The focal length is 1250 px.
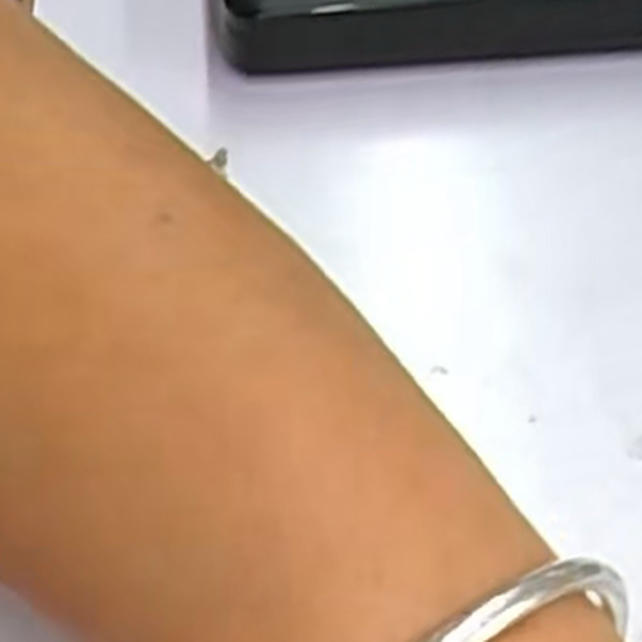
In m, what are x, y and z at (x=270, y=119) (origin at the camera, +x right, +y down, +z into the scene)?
(-0.013, -0.051, 0.316)

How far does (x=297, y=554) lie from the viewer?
17.4cm

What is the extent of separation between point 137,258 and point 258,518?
4.5 centimetres

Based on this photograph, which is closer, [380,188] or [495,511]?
[495,511]

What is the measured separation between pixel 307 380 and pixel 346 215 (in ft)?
0.38

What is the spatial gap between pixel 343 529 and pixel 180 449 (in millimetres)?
27

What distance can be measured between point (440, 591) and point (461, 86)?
169 mm

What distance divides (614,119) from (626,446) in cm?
9.3

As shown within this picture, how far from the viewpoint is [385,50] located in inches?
12.01

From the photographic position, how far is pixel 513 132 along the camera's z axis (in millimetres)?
307

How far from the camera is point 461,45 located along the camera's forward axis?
30.8cm

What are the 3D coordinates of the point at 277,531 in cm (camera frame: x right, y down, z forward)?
(-0.6, 3.0, 17.6)

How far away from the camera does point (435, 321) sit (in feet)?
0.89

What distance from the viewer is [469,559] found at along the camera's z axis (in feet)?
0.59

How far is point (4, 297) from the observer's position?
191mm

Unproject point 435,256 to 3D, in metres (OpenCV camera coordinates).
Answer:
(0.026, -0.015, 0.283)

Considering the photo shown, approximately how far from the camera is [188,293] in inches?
7.41

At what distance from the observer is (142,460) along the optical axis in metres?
0.18

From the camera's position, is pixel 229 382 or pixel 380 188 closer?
pixel 229 382

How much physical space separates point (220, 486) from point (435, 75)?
0.16 metres
